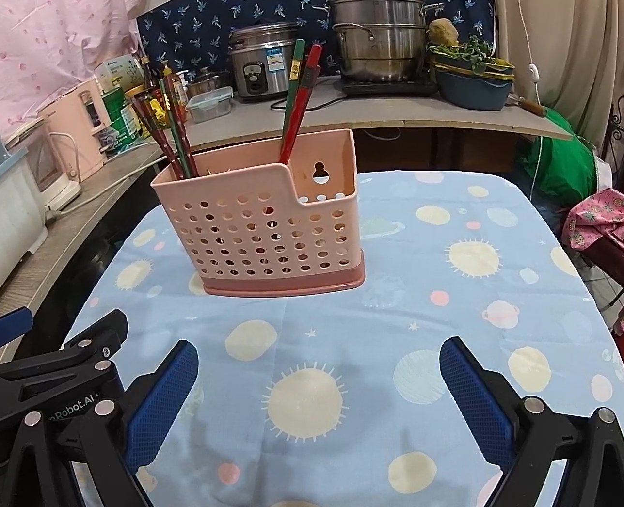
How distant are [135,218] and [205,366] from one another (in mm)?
598

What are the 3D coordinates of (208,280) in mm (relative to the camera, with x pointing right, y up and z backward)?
(-118, -30, -326)

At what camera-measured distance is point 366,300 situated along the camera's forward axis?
0.955 ft

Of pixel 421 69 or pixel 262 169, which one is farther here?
pixel 421 69

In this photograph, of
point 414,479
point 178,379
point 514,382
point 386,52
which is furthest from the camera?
point 386,52

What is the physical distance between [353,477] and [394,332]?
134mm

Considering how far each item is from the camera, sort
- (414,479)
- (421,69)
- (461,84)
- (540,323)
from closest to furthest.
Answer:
(414,479) → (540,323) → (461,84) → (421,69)

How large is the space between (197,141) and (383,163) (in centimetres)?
49.3

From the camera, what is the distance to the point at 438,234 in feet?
1.136

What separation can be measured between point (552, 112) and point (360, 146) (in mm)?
793

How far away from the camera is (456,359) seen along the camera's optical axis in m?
0.093

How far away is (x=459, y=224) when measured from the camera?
355mm

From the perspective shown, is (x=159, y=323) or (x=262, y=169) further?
(x=159, y=323)

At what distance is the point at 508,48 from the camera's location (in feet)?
2.395

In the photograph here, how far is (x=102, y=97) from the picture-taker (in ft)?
2.022

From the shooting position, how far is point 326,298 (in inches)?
11.92

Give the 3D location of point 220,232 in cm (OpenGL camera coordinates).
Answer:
(-8.5, 2.0, -27.1)

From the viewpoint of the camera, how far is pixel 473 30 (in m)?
0.744

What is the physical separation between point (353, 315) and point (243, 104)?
2.841 feet

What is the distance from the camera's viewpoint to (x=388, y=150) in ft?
2.472

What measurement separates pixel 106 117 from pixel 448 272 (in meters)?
0.835

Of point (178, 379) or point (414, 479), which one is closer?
point (178, 379)

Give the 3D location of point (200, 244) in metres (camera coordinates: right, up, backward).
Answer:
(-0.112, 0.009, -0.288)
